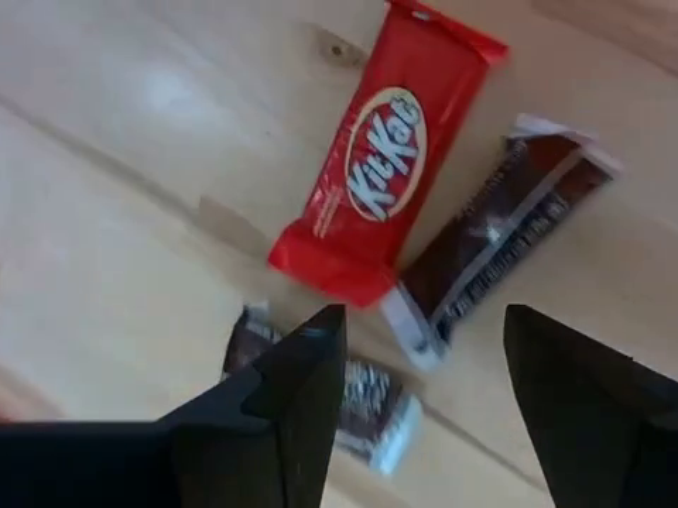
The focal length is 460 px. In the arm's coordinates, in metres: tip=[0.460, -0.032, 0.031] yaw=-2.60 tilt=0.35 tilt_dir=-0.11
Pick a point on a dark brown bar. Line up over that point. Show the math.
Dark brown bar: at (500, 225)
Going straight down, the gripper lands at: (448, 313)
Error right in the picture ≈ 0.013 m
Error up in the picture ≈ 0.024 m
Picture right, in the arm's axes = (cos(yaw), sin(yaw)) = (cos(-2.60), sin(-2.60)) = (-0.857, -0.516)
Picture up, in the arm's axes = (-sin(yaw), cos(yaw)) = (0.516, -0.857)
Move = error right × picture right + error up × picture up = 0.013 × (-0.857, -0.516) + 0.024 × (0.516, -0.857) = (0.001, -0.027) m
Target = tip + move = (0.460, -0.032) + (0.001, -0.027) = (0.461, -0.059) m
Distance to move = √(0.001² + (-0.027)²) = 0.027 m
Lined up before moving (within 0.02 m)? 0.027 ≥ 0.02, so no
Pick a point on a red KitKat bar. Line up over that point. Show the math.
Red KitKat bar: at (384, 161)
Going straight down, the gripper lands at: (448, 313)
Error right in the picture ≈ -0.019 m
Error up in the picture ≈ 0.040 m
Picture right, in the arm's axes = (cos(yaw), sin(yaw)) = (cos(-2.60), sin(-2.60)) = (-0.857, -0.516)
Picture up, in the arm's axes = (-sin(yaw), cos(yaw)) = (0.516, -0.857)
Move = error right × picture right + error up × picture up = -0.019 × (-0.857, -0.516) + 0.040 × (0.516, -0.857) = (0.037, -0.024) m
Target = tip + move = (0.460, -0.032) + (0.037, -0.024) = (0.497, -0.056) m
Distance to move = √(0.037² + (-0.024)²) = 0.044 m
Lined up before moving (within 0.02 m)? 0.044 ≥ 0.02, so no
